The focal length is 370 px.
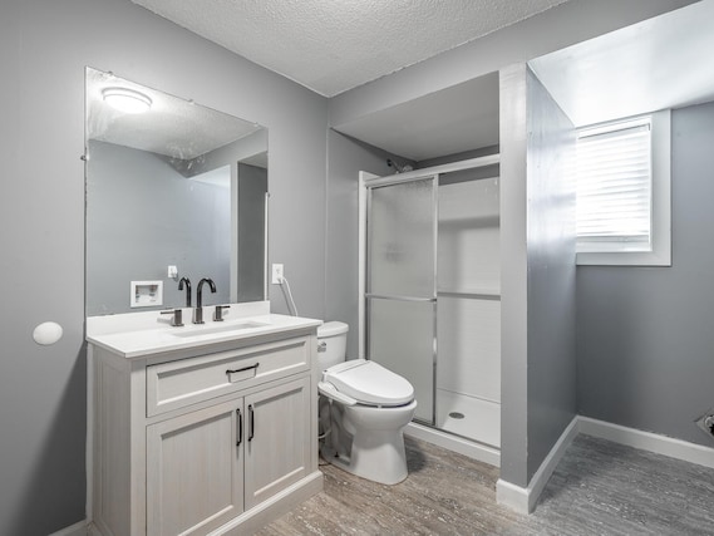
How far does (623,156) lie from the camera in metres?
2.50

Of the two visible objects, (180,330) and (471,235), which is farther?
(471,235)

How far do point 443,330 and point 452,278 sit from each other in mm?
478

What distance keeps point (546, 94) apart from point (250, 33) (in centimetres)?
163

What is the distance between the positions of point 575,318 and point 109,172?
2941 mm

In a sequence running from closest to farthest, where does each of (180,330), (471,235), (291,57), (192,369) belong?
(192,369)
(180,330)
(291,57)
(471,235)

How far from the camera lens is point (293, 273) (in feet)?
7.89

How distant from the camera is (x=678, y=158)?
230cm

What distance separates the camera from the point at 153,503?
1.31m

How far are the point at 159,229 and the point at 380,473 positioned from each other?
5.52 ft

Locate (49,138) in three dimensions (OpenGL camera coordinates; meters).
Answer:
(-1.21, 0.51, -1.46)

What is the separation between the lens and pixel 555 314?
2.20 m

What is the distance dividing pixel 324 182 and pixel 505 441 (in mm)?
1908

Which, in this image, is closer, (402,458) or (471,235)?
(402,458)

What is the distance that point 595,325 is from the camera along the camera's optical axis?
2600 millimetres

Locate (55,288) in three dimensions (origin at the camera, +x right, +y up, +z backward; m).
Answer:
(-1.20, -0.08, -1.47)

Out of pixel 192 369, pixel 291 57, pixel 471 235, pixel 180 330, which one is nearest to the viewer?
pixel 192 369

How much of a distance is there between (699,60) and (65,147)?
2.87 metres

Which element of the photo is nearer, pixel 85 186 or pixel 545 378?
pixel 85 186

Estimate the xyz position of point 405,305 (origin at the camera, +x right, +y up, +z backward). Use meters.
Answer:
(0.36, -0.27, -2.69)

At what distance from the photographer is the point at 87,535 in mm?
1524

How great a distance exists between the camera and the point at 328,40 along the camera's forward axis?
6.43 feet

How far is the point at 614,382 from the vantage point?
2.53 m
